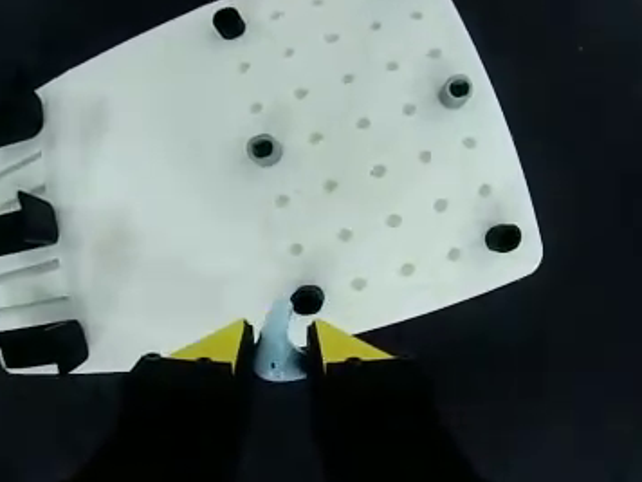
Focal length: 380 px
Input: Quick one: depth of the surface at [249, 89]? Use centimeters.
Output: It's roughly 14.7 cm from the lens.
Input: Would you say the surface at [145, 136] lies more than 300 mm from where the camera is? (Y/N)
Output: N
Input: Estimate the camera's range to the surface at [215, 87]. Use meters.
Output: Its depth is about 0.148 m.
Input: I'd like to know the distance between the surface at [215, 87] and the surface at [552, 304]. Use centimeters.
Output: I get 17.7 cm.
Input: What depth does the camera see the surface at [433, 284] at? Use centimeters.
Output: The depth is 14.6 cm.
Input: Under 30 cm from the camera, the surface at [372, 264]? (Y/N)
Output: Y
